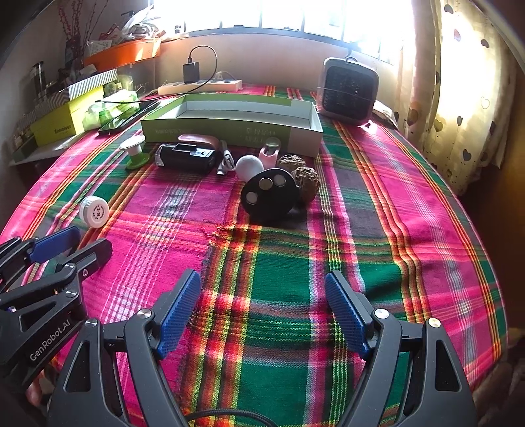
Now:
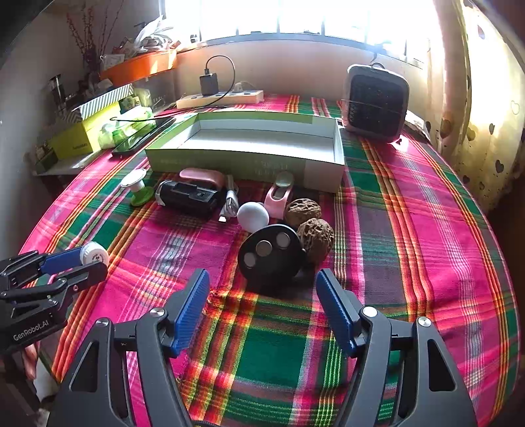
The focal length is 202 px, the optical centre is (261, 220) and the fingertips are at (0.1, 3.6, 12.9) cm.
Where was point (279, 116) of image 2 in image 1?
[260, 98]
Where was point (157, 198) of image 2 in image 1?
[157, 158]
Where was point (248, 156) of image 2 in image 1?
[241, 124]
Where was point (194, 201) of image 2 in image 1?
[194, 158]
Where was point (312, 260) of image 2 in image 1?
[304, 198]
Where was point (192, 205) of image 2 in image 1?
[192, 162]
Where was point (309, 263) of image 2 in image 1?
[300, 202]
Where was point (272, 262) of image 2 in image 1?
[270, 199]
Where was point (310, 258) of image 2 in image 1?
[302, 196]
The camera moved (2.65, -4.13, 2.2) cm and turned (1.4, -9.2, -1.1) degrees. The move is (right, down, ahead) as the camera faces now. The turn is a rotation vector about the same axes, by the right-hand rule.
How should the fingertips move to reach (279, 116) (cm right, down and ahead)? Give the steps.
Match in image 1: (260, 98)
Lens distortion: large, but it has little effect on this depth
With the camera's turn undone = (260, 98) rotated by (-1.4, 9.2, 1.1) degrees = (295, 103)
Parallax in x = 295 - 279 = 16 px
Pixels from centre = 295 - 261 = 34 px
Depth = (focal length * move right - pixels from centre * move ahead) / parallax = (202 * 2.65 - 34 * 2.2) / 16 = (535.3 - 74.8) / 16 = 460.5 / 16 = 28.8 cm
Right of the camera ≈ 2.8 cm
Down from the camera ≈ -16.3 cm
Offset = (right, down, depth) - fingertips = (2.8, -16.3, 28.8) - (0.1, 3.6, 12.9) = (2.7, -19.9, 15.9) cm
Between the fingers? no
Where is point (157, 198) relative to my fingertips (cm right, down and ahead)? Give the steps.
Match in image 1: (157, 158)
Lens distortion: too large to triangulate
Depth by eye ≈ 18.7 cm
Right of the camera ≈ -10.6 cm
Down from the camera ≈ -2.2 cm
Offset = (right, down, depth) - fingertips = (-10.6, -2.2, 18.7) - (0.1, 3.6, 12.9) = (-10.7, -5.8, 5.8) cm
Between the fingers? no
